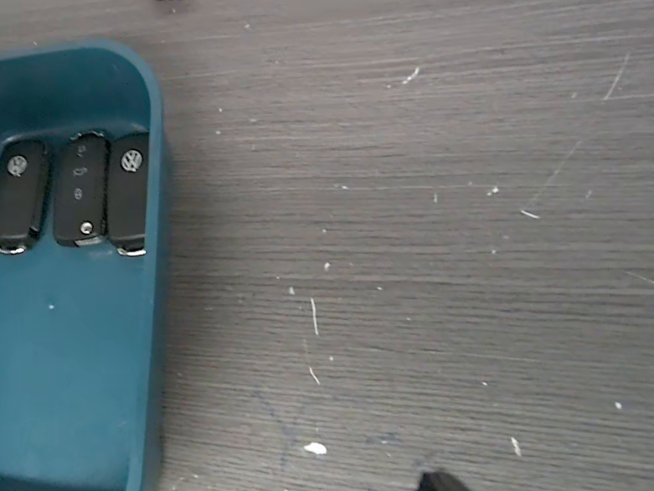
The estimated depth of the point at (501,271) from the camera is 303 mm.
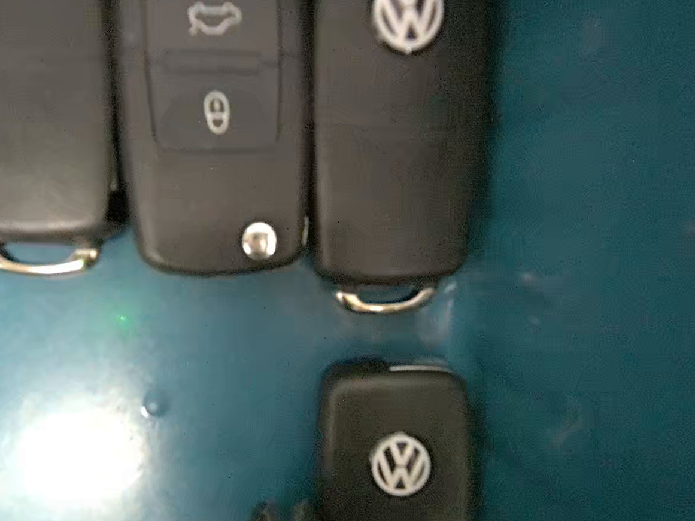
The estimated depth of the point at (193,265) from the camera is 59 mm.
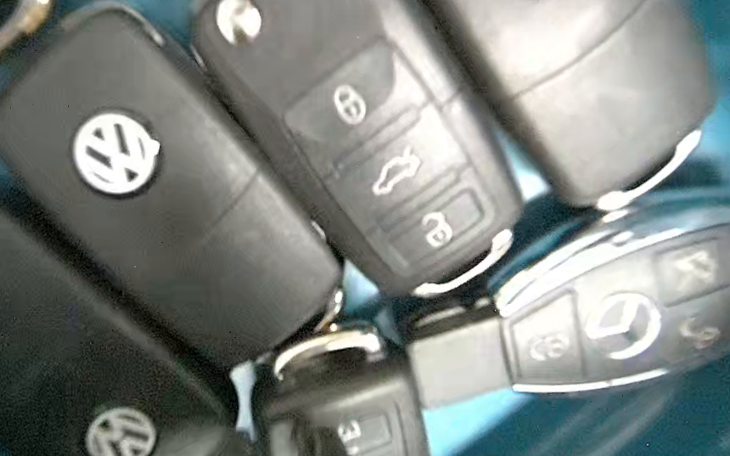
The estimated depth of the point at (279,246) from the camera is 99 mm.
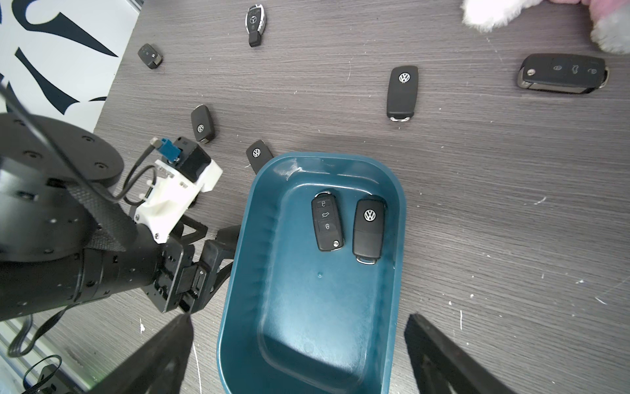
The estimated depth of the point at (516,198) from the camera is 230 mm.
